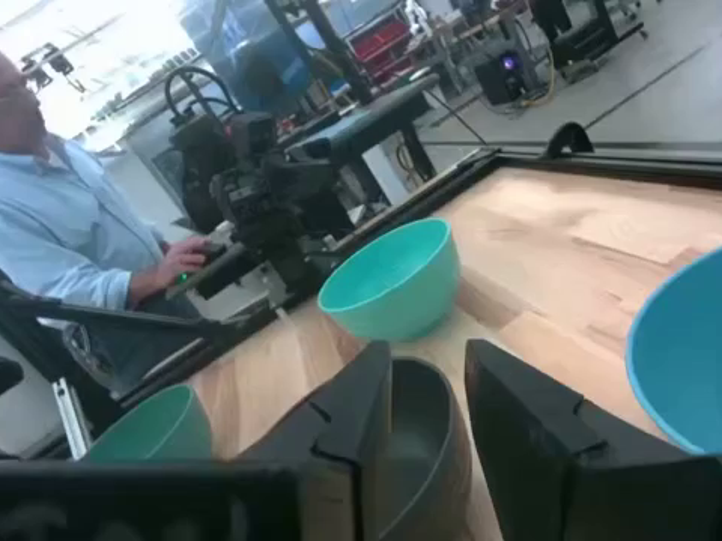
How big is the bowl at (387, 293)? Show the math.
True size ≈ 12.6 cm
Opposite edges: (334, 319), (458, 257)
Size in pixels = √((458 − 334)² + (319 − 257)²) = 139 px
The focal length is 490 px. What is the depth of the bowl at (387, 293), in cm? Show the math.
Depth = focal length × true size ÷ size in pixels = 490 × 12.6 ÷ 139 = 44.4 cm
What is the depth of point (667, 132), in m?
2.58
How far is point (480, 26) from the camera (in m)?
4.41
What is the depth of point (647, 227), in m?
0.42
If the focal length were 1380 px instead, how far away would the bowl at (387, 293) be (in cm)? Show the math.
Depth = focal length × true size ÷ size in pixels = 1380 × 12.6 ÷ 139 = 125.1 cm
